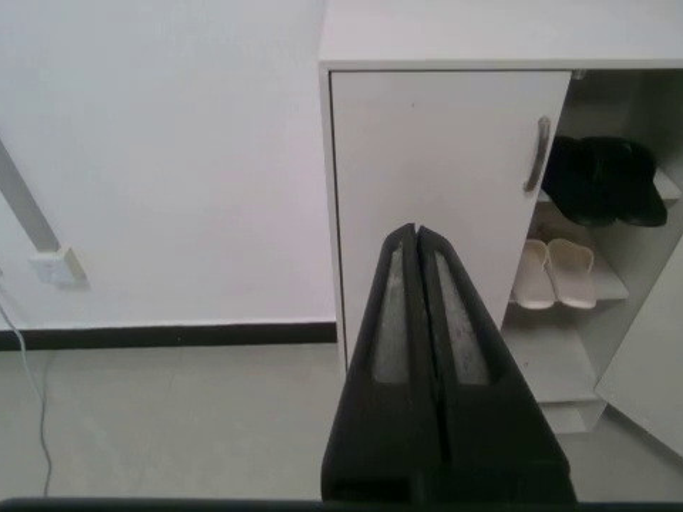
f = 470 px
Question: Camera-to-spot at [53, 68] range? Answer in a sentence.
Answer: I'd say 0.794 m.

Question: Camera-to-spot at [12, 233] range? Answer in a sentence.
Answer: I'd say 1.015 m.

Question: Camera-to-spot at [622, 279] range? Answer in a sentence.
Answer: I'd say 0.836 m.

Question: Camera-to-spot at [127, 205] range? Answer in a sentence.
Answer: I'd say 0.961 m.

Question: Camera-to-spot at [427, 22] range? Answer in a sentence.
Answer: I'd say 0.559 m.

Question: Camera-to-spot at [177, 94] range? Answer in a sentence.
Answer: I'd say 0.815 m.

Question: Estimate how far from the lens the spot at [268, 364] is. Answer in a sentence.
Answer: Its depth is about 1.175 m.

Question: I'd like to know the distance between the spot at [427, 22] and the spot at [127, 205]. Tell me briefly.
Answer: 0.686 m or so.

